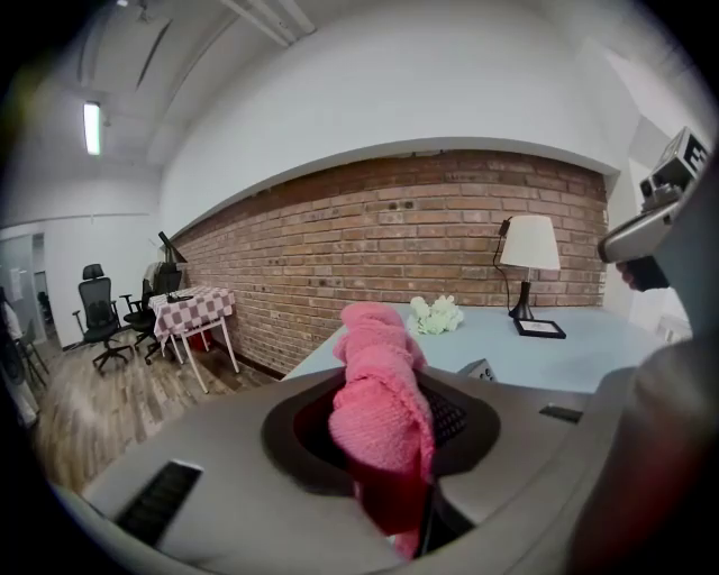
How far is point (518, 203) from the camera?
20.67 inches

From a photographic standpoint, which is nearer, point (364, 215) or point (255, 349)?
point (364, 215)

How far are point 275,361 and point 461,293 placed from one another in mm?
1339

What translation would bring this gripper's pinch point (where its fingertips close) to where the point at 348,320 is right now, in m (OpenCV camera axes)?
(-0.021, -0.028, 0.002)

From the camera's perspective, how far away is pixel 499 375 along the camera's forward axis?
0.860 ft

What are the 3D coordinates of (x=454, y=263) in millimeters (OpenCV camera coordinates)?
(360, -84, 661)

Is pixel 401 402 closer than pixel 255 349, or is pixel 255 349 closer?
pixel 401 402

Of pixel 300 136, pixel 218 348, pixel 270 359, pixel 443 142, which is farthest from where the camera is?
pixel 218 348

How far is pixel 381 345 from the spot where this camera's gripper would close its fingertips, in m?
0.027

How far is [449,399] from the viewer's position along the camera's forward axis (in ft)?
0.197

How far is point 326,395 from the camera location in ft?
0.226

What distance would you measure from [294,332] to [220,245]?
102.5 cm

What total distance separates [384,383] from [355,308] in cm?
5.7

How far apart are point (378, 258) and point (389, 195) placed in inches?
11.27

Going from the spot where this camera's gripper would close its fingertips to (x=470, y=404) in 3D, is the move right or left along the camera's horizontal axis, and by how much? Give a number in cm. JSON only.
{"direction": "right", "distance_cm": 3.2}

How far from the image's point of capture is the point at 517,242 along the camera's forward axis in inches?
17.12

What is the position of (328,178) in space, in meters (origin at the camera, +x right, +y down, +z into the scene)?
(-0.200, -0.533, 0.760)

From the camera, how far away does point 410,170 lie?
0.642m

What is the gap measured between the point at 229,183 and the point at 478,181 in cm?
142.4

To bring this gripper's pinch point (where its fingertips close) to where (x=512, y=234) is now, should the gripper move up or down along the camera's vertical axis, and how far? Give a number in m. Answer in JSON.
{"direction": "up", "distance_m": 0.220}

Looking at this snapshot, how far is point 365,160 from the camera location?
0.689m

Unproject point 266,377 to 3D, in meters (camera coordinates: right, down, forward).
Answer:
(-0.856, 0.799, 1.192)

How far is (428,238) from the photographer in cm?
67.7

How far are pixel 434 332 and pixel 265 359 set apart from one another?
4.457 ft

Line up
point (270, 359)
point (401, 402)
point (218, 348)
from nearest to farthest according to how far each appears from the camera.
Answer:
point (401, 402)
point (270, 359)
point (218, 348)

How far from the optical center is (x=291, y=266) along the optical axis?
0.925 m

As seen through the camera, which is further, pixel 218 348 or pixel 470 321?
pixel 218 348
